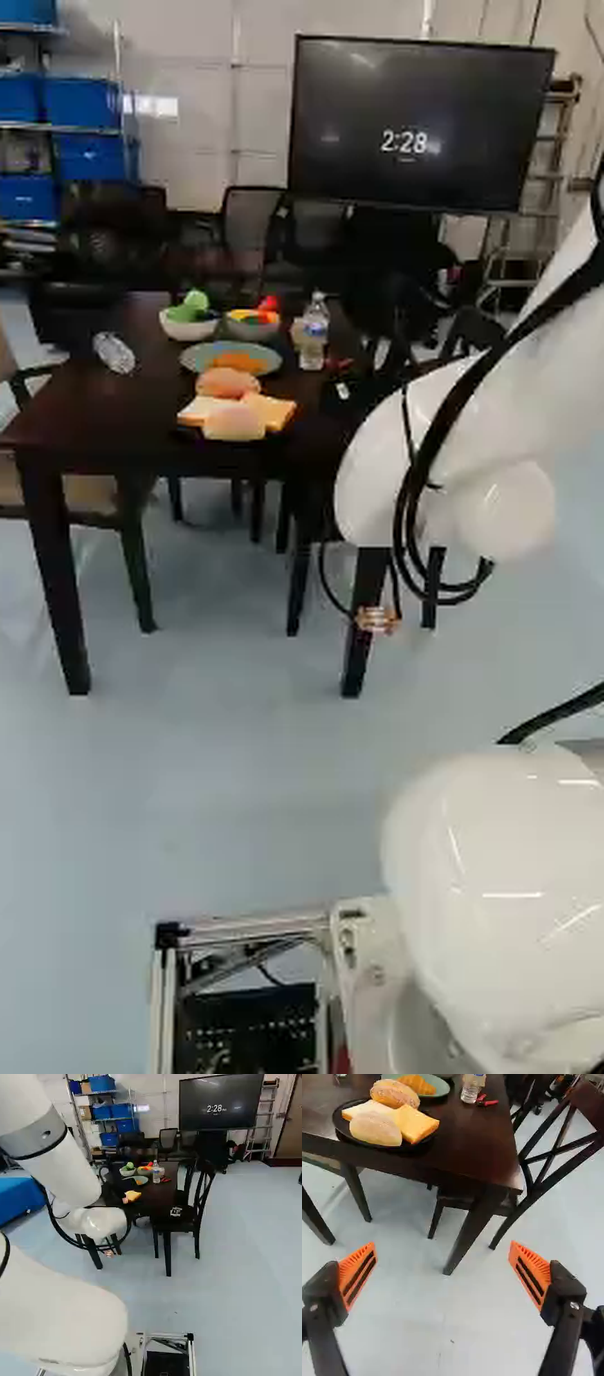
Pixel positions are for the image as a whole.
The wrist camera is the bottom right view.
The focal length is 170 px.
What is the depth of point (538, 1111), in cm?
275.4
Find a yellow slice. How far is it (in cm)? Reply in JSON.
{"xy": [416, 1122], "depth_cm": 41.5}
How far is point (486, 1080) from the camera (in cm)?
87.4
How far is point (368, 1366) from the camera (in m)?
0.66
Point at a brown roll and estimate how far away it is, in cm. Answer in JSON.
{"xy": [395, 1094], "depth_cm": 44.7}
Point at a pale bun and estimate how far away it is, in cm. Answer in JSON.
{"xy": [377, 1128], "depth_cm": 34.4}
